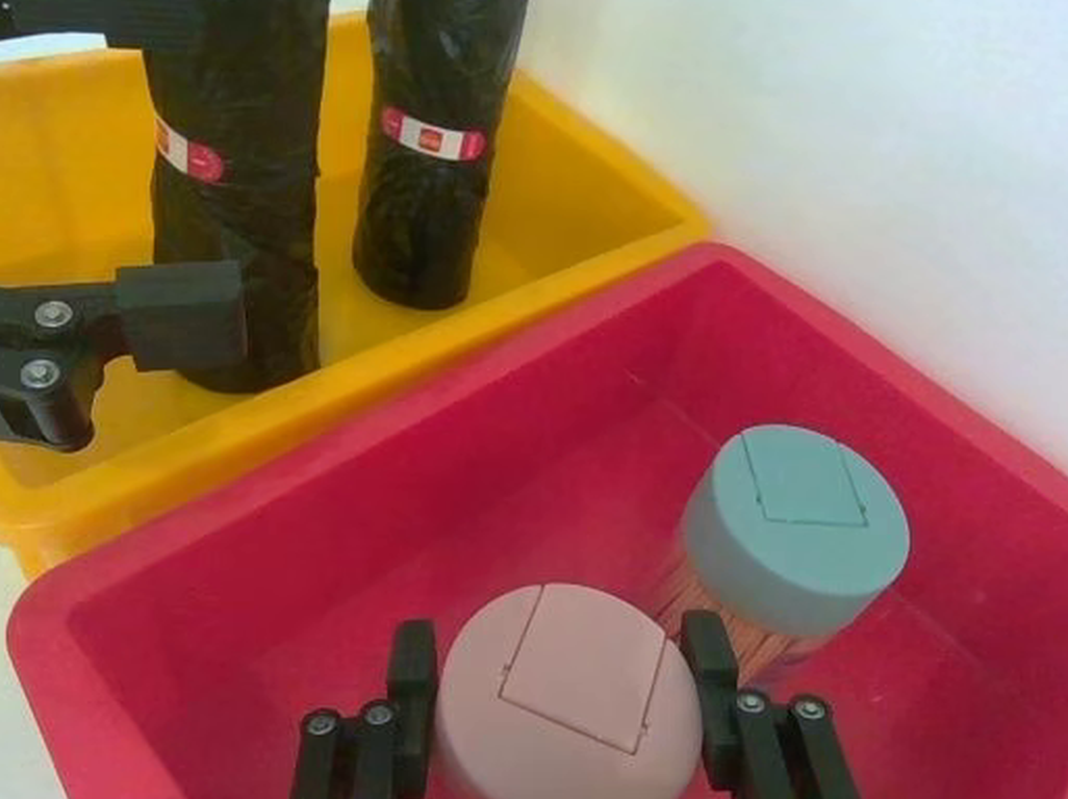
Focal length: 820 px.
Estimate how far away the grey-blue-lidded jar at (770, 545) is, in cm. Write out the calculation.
Real size ≈ 4.4 cm
Edge pixels: (692, 496), (866, 607)
Size in the image = √((866 − 692)² + (607 − 496)²) = 206 px
Depth = focal length × real size / size in the image = 820 × 4.4 / 206 = 17.5 cm
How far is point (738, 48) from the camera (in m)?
0.266
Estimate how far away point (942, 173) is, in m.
0.242
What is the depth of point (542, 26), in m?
0.314
